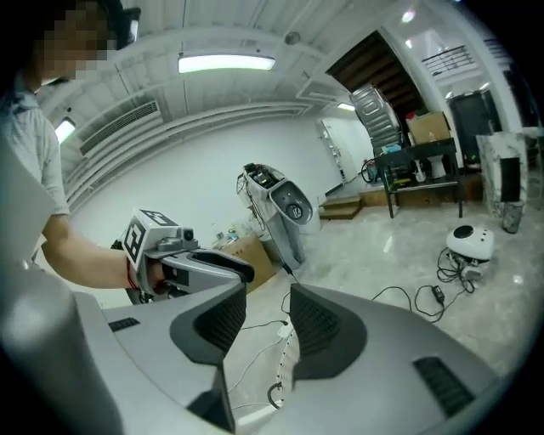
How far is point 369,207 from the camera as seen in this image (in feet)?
6.788

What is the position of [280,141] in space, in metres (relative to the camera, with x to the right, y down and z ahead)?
(0.282, -1.800, 2.623)

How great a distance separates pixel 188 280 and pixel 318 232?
7.551ft

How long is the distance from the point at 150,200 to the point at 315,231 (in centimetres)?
291.1

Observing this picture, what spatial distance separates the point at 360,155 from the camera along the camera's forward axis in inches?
158.61

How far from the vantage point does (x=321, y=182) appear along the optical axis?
3152mm

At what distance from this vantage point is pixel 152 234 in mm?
137

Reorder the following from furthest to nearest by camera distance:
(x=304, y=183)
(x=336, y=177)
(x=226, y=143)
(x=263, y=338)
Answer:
(x=336, y=177) > (x=304, y=183) > (x=226, y=143) > (x=263, y=338)

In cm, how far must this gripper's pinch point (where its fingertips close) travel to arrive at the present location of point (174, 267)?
11.4

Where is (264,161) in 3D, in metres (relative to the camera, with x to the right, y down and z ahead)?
(-0.074, -1.215, 2.456)

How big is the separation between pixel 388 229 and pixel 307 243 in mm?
1193

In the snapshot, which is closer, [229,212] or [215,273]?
[215,273]

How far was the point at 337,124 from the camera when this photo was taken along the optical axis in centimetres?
339.0

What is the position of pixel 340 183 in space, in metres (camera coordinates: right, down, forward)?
(2.208, -1.162, 3.551)

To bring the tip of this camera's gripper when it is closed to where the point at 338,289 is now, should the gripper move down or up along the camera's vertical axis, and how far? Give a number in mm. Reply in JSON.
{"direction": "down", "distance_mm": 548}

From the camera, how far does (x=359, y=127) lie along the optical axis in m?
4.093

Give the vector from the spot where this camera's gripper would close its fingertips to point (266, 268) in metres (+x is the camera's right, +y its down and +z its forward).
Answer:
(-0.018, 0.564, 1.482)

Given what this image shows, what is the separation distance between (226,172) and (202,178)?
0.429 m

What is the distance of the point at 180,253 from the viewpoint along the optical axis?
0.168 meters

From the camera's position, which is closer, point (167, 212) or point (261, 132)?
point (167, 212)

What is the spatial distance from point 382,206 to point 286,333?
95.50 inches

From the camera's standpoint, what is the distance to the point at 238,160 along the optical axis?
7.351ft

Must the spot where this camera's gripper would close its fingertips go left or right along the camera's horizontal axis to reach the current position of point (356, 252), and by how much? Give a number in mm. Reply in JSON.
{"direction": "right", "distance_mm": 1003}

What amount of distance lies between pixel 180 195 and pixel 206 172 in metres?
0.601

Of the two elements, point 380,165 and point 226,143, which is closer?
point 380,165

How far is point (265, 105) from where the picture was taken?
75.92 inches

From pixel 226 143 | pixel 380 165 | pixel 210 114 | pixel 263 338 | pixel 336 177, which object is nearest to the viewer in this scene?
pixel 263 338
